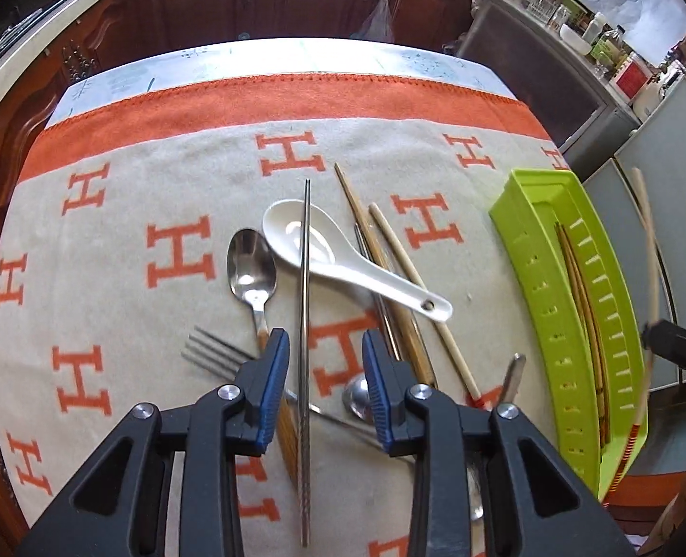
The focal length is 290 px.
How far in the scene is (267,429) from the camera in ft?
0.24

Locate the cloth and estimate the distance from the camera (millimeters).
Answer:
[110, 243], 153 millimeters

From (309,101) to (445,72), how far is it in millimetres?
233

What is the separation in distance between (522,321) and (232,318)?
20.6 cm

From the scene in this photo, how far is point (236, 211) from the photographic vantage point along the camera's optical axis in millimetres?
180

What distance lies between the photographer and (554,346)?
0.18m

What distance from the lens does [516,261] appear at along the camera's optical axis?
208 millimetres

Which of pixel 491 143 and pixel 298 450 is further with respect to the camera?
pixel 491 143

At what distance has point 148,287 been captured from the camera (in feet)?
0.50

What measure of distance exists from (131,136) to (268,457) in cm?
26.3

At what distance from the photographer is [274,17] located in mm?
594

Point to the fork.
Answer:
[213,350]

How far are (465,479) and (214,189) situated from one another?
0.670ft

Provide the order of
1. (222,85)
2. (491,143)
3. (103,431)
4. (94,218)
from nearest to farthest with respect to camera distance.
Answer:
(103,431), (94,218), (222,85), (491,143)

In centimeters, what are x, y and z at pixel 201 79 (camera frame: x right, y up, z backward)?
(-14.3, 20.2, -22.4)

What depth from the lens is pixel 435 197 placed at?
0.714 feet

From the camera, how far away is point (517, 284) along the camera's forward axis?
0.681 ft

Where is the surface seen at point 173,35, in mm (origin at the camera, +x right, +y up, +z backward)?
(-493, 709, -531)

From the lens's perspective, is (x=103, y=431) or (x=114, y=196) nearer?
(x=103, y=431)
